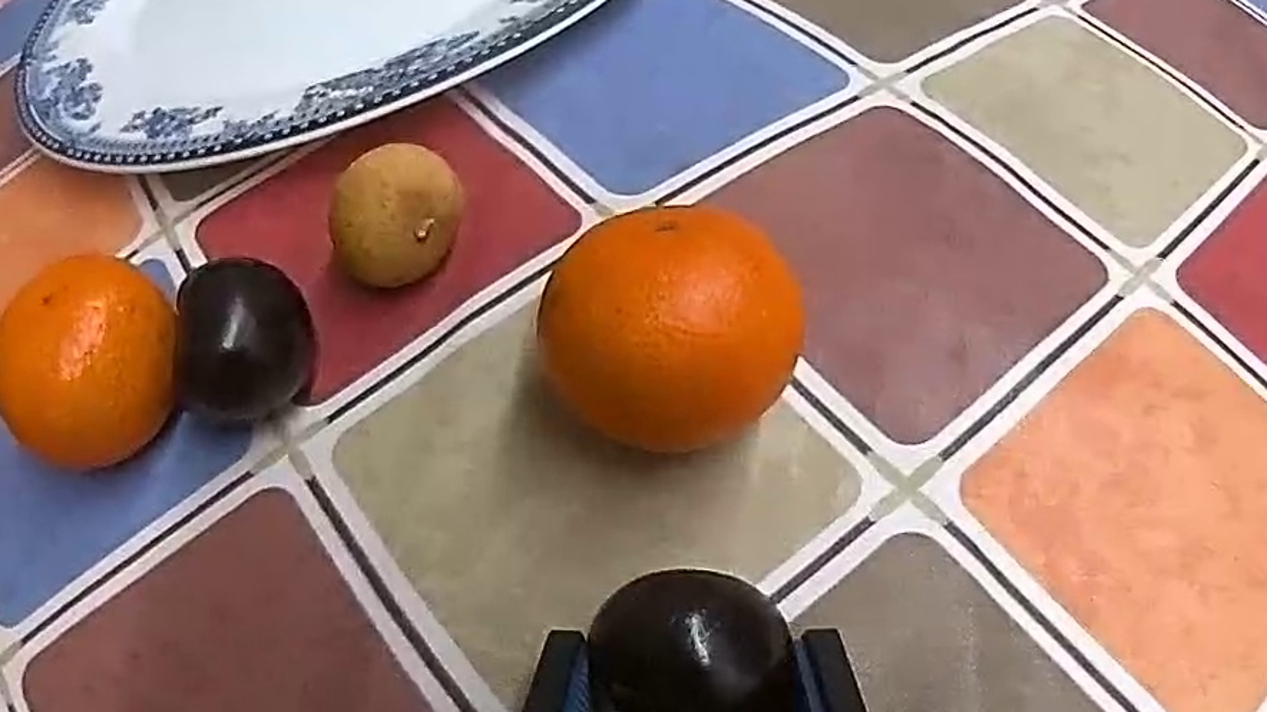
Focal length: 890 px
**Question:** With the camera held level facing north, which way from centre lies the small yellow fruit at (394, 211), east or west?
**Answer:** West.

**Question:** If this photo were flipped left to right, which half would the part of the blue-and-white plate at (188, 50) appear in, right or left?
**Answer:** Right.

**Question:** If the big orange at (674, 315) were pushed toward the right edge of the photo, would it get horizontally farther from the small yellow fruit at (394, 211)?
**Answer:** Yes.

**Question:** In a left-to-right mirrored copy of this picture, which half holds the part of the blue-and-white plate at (188, 50): left or right?
**Answer:** Right.

